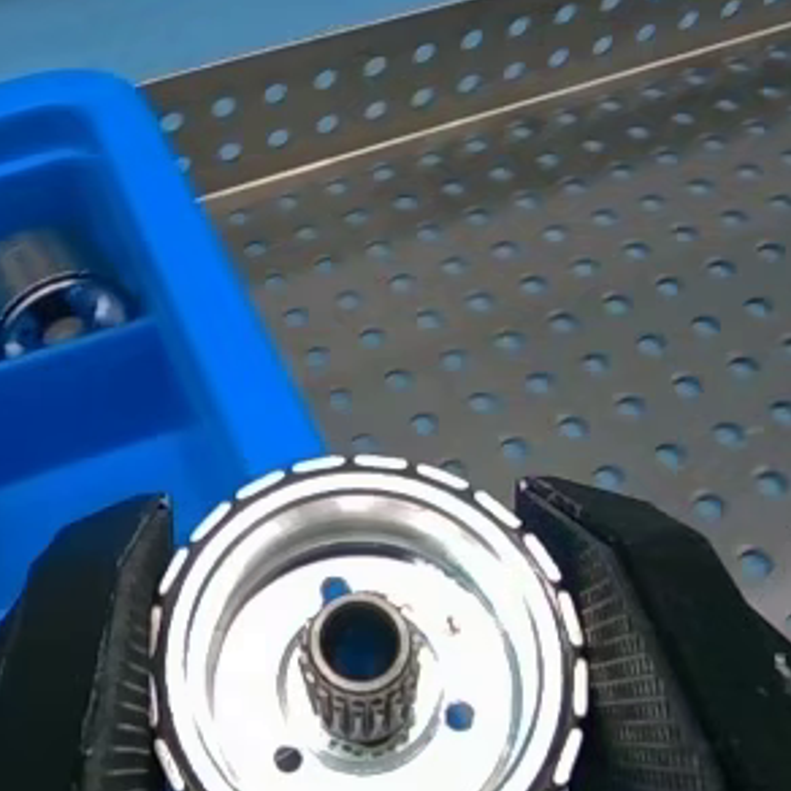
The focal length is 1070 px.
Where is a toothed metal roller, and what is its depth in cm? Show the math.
Pixel: (372, 670)
Edge pixels: (155, 679), (583, 679)
Size in pixels = 583 - 155 = 428 px
Real size ≈ 3.4 cm
Distance = focal length × real size / size in pixels = 1070 × 3.4 / 428 = 8.5 cm
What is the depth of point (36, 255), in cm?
24.9
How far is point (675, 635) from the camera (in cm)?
7.3
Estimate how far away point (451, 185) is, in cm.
32.2
